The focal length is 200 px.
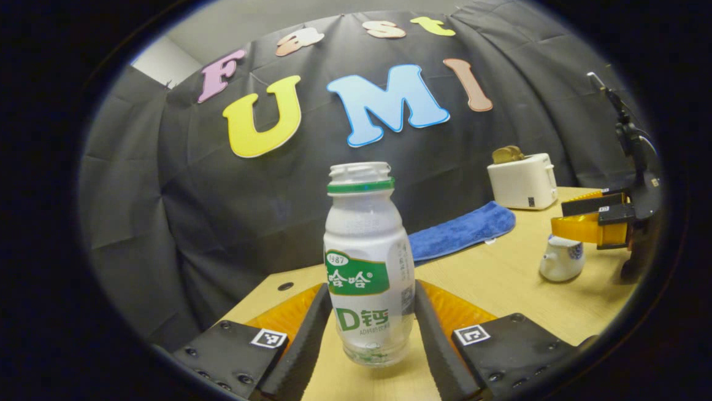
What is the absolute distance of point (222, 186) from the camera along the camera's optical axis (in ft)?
2.159

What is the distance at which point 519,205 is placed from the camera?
1.560 ft

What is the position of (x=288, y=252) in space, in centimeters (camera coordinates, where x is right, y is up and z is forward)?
(-24.9, -21.7, 66.8)

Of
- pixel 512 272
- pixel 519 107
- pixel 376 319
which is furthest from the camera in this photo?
pixel 519 107

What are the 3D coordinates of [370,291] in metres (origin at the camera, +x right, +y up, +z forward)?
(0.007, -0.055, 0.094)

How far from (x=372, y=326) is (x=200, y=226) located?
920 millimetres

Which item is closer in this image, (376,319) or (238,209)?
(376,319)

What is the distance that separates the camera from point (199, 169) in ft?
2.177

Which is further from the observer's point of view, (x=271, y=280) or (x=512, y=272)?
(x=271, y=280)

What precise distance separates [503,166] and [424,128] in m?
0.312

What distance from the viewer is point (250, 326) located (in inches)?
2.67

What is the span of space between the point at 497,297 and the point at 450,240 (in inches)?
9.40

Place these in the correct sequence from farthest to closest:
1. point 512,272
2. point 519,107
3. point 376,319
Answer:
point 519,107, point 512,272, point 376,319

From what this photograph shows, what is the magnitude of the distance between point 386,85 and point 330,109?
234 mm

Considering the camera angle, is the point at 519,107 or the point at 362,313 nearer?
the point at 362,313

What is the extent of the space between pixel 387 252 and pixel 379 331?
0.063 meters

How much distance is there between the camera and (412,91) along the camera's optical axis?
0.601 meters

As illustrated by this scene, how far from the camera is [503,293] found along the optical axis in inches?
7.94

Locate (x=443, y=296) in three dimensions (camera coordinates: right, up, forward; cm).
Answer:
(5.5, -7.1, 10.4)

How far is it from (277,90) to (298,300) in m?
0.823

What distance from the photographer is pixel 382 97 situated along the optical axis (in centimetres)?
60.9

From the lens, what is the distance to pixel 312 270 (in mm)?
645

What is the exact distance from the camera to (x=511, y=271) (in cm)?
24.4
